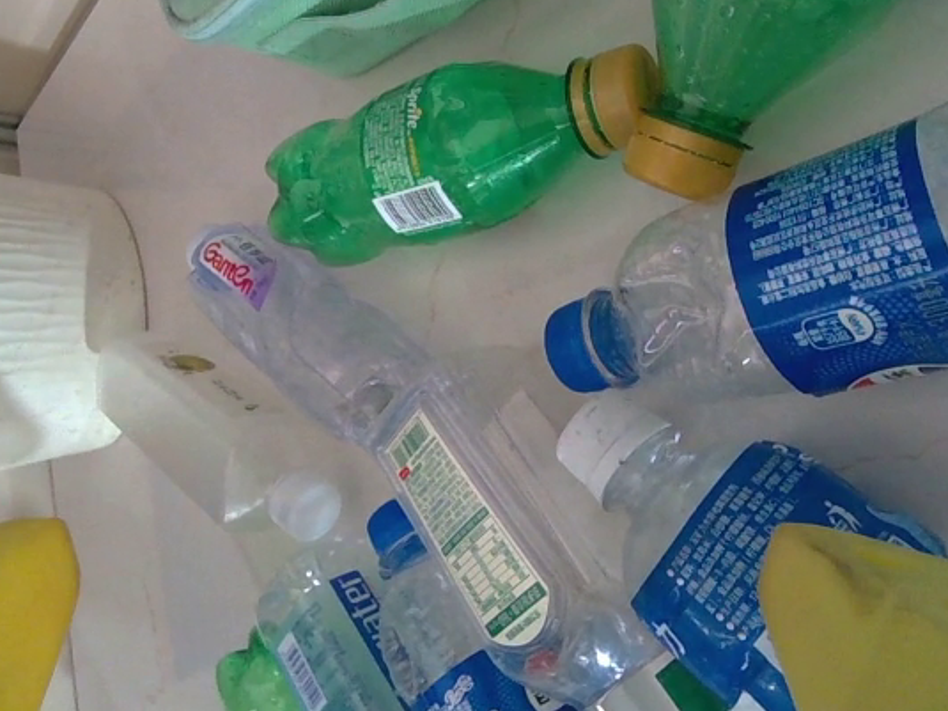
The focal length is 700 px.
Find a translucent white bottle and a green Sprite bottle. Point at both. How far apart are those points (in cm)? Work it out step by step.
Translucent white bottle: at (824, 281), depth ~ 14.8 cm
Green Sprite bottle: at (458, 148), depth ~ 22.7 cm
Difference across the image ~ 8.7 cm
Depth difference = 22.7 - 14.8 = 7.9 cm
Distance = sqrt(difference across the image**2 + depth difference**2) = sqrt(8.7**2 + 7.9**2) = 11.8 cm
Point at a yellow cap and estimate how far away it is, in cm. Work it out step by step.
Pixel: (670, 156)
Edges: (629, 143), (733, 179)
Span in the image = sqrt((733 - 629)**2 + (179 - 143)**2) = 110 px
Physical span ~ 2.9 cm
Depth = focal length * physical span / span in the image = 700 * 2.9 / 110 = 18.5 cm
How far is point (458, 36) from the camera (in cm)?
29.6
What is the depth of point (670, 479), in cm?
18.6
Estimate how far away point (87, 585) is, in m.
0.624
